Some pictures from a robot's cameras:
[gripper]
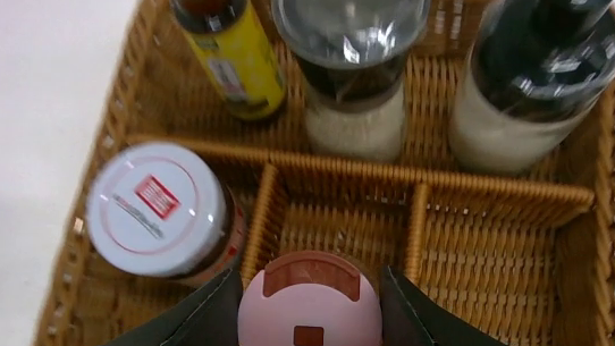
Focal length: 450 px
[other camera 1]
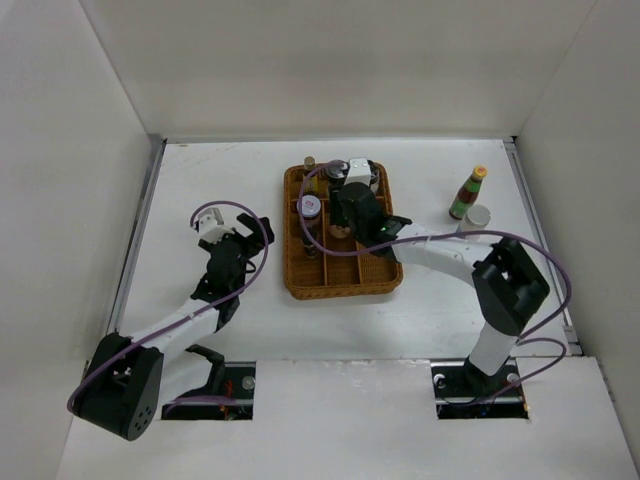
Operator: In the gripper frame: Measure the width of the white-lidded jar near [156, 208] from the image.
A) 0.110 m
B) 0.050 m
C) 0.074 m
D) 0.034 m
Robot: C)
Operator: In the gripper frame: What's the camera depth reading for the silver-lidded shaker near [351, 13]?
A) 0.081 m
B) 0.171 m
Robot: B)
